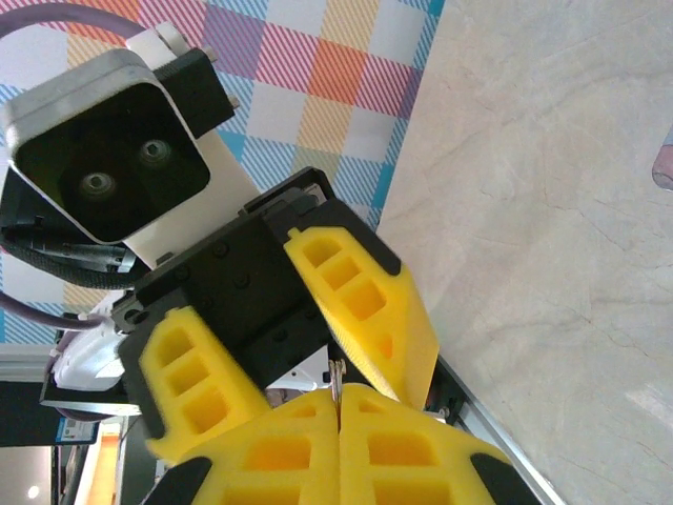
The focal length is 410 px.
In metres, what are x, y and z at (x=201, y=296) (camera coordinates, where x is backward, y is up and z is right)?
(-0.153, -0.016, -0.048)

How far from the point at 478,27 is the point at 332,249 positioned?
1.776 feet

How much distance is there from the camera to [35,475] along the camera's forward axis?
4.390 metres

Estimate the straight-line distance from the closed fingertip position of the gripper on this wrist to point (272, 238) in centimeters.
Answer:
7.9

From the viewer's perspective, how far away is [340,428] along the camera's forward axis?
72mm

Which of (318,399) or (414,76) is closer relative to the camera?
(318,399)

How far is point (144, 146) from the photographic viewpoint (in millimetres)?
120

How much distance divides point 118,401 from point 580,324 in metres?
0.458

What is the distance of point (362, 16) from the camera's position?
67.0cm

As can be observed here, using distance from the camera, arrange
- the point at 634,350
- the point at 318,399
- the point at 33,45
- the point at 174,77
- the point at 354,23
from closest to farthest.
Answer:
the point at 318,399 < the point at 174,77 < the point at 634,350 < the point at 33,45 < the point at 354,23

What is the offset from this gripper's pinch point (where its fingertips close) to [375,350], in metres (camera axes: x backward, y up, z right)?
(-0.014, 0.010, 0.010)

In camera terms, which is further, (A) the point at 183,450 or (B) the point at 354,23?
(B) the point at 354,23

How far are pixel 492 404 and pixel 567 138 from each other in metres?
0.288

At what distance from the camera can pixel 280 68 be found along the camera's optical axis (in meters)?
0.666

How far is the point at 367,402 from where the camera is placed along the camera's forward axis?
0.082 metres

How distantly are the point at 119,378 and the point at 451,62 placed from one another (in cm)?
58.3

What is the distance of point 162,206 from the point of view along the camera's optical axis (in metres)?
0.137

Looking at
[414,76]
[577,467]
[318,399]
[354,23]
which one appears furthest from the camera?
[414,76]

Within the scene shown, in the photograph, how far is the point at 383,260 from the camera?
0.123 meters

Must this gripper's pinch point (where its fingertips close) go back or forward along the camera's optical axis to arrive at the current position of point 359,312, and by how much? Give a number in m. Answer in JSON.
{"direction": "forward", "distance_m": 0.027}

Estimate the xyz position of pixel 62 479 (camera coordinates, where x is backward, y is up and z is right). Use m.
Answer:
(-4.828, -2.658, -3.173)

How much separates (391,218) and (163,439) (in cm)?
63.2

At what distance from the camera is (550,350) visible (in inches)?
15.42

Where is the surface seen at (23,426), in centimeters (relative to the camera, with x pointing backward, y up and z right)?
(-78.7, -33.2, -59.2)

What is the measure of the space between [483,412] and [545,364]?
10.6 cm

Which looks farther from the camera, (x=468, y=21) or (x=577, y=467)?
(x=468, y=21)

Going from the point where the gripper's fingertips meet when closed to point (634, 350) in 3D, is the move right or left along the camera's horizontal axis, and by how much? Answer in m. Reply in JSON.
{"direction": "right", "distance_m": 0.237}
